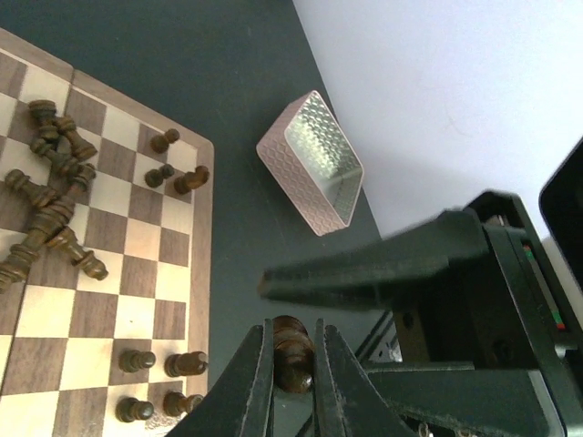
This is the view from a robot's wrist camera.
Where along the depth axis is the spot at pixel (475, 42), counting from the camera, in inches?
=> Its depth is about 25.3in.
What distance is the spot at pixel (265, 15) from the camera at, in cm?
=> Somewhere near 62.4cm.
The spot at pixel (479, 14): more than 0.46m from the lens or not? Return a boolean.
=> true
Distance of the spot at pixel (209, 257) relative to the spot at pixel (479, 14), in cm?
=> Looks like 64.7cm.
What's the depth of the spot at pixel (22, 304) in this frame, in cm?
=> The camera is 21.1cm from the spot at pixel (22, 304).
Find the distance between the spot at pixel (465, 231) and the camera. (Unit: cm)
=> 12.4cm.
